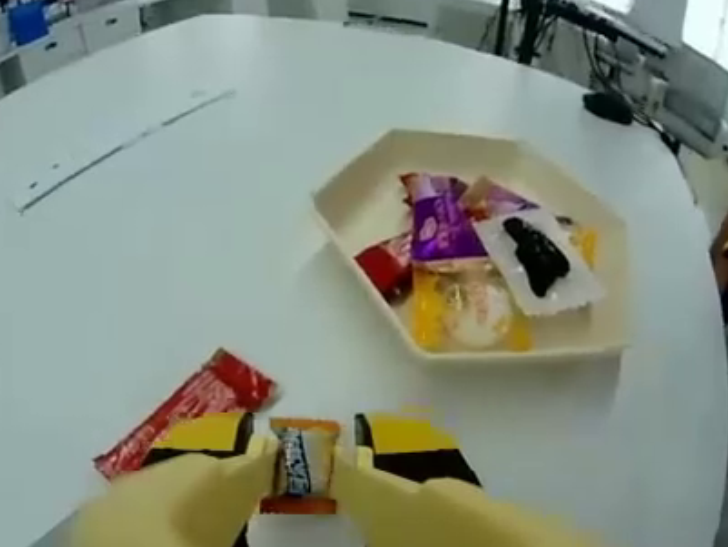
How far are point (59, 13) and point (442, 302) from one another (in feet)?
17.596

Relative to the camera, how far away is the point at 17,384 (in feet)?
0.462

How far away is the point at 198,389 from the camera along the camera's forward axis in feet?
0.490

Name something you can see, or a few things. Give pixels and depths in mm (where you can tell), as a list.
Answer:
- red snack packet (187,411)
- white table (31,311): 174 mm
- cream hexagonal tray (345,189): 236 mm
- small orange-wrapped candy (302,462): 119 mm
- thin strip (113,142): 314 mm
- monitor stand (534,0)

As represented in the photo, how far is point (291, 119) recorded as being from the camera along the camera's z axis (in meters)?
0.354

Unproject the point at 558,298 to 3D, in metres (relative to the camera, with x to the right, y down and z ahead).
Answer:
(0.101, 0.014, 0.180)

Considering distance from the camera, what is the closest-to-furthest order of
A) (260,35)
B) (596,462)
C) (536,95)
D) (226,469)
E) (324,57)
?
(226,469) < (596,462) < (536,95) < (324,57) < (260,35)

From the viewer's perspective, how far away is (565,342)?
0.615 feet

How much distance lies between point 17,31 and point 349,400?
7.966 feet

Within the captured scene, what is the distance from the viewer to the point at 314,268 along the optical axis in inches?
8.74

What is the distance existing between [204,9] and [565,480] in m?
3.209

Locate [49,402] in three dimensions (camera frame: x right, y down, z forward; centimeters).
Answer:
(-15.8, 7.2, 14.1)

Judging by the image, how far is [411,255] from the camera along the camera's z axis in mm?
199

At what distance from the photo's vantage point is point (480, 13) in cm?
161.0

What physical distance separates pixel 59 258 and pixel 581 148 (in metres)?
0.509

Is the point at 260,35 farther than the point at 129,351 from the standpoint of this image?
Yes

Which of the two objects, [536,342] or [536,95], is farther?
[536,95]

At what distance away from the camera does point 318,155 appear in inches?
12.10
